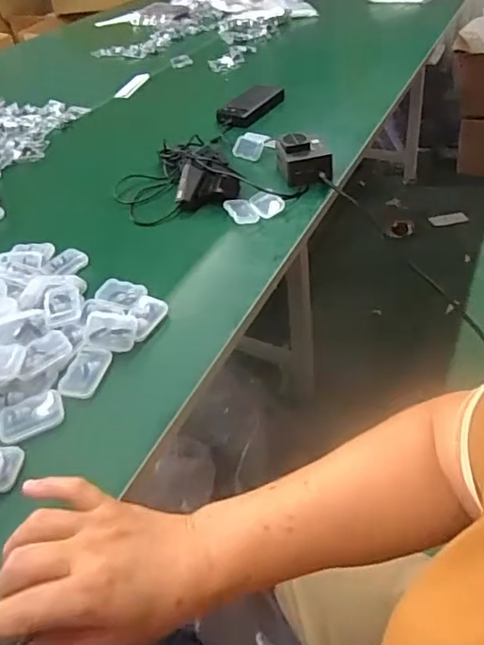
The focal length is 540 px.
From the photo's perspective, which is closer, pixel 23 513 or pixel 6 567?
pixel 6 567

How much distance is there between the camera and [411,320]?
1.543 meters

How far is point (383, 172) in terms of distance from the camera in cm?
196.5

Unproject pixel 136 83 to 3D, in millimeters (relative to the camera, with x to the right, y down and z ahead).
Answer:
(-242, -555, 1148)

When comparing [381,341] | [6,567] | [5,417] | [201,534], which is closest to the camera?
[6,567]

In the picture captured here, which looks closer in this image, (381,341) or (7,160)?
(7,160)

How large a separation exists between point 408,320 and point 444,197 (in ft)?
2.102

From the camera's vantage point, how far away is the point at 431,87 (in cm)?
195.4

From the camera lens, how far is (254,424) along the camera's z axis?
4.375ft

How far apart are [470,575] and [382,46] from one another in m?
1.696

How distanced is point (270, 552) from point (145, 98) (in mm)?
1073

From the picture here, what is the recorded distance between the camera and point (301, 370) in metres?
1.417

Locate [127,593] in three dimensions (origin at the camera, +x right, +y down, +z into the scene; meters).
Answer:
(-0.074, 0.169, 0.403)

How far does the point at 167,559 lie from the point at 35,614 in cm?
8.6

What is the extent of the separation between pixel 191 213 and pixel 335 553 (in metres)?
0.478

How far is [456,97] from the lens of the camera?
1958 millimetres

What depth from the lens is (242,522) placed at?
1.453ft

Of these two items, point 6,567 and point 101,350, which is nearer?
point 6,567

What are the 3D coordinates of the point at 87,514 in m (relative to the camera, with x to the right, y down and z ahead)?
(-0.111, 0.130, 0.432)

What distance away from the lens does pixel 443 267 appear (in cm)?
166.5

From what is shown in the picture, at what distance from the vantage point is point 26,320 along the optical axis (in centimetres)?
57.0

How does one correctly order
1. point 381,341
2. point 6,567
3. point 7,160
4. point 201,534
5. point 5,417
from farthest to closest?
1. point 381,341
2. point 7,160
3. point 5,417
4. point 201,534
5. point 6,567

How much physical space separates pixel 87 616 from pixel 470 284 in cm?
146.4
